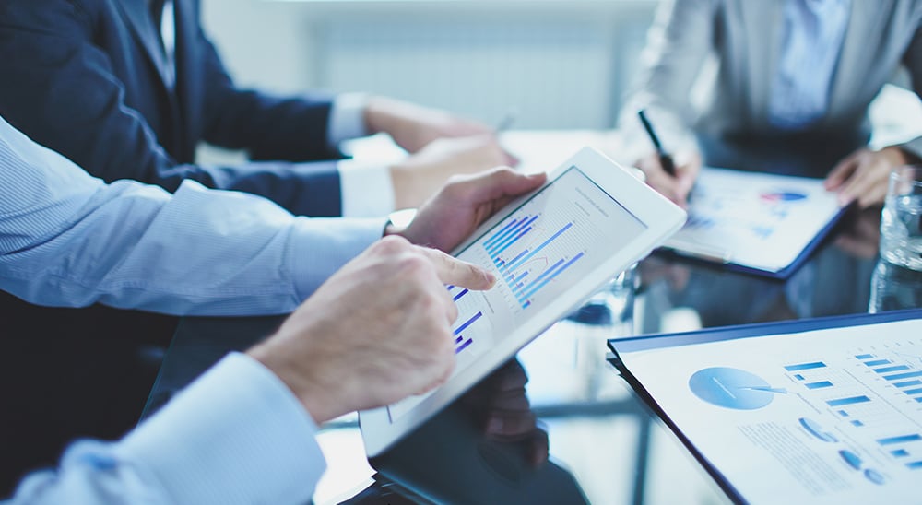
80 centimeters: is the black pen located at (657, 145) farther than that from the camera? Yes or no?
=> yes
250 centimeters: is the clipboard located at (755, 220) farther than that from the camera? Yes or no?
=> no
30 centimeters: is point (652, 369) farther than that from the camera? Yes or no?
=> yes
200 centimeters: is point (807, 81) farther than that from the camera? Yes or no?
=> no
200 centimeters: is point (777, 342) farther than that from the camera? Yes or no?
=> no
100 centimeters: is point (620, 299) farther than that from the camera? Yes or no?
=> no
